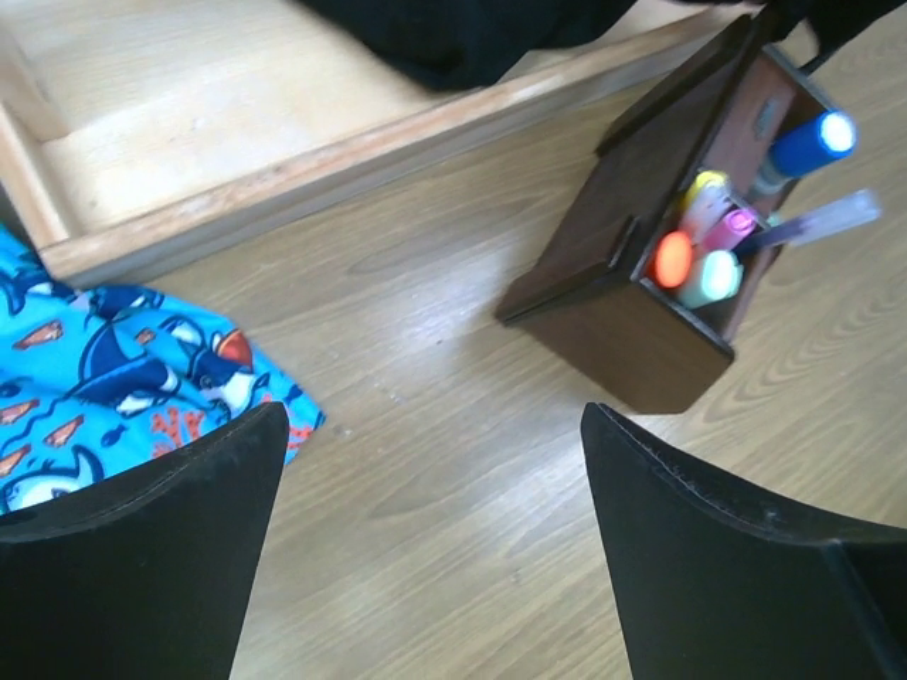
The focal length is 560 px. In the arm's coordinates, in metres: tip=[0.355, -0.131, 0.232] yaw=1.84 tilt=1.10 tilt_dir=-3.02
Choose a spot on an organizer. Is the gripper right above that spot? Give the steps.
Organizer: at (587, 298)
Spot straight below the gripper: (353, 442)
Offset right in the picture ≈ 0.111 m
Offset up in the picture ≈ 0.073 m
Picture right, in the arm's axes = (cos(yaw), sin(yaw)) = (cos(1.84), sin(1.84)) = (-0.266, 0.964)
Picture up, in the arm's axes = (-sin(yaw), cos(yaw)) = (-0.964, -0.266)
Move = offset right · picture right + offset up · picture up = 0.111 · (-0.266, 0.964) + 0.073 · (-0.964, -0.266) = (-0.100, 0.088) m
Target = tip + move = (0.355, -0.131) + (-0.100, 0.088) = (0.255, -0.043) m
Length of the move = √((-0.100)² + 0.088²) = 0.133 m
Lined up (within 0.02 m)? 0.133 ≥ 0.02, so no
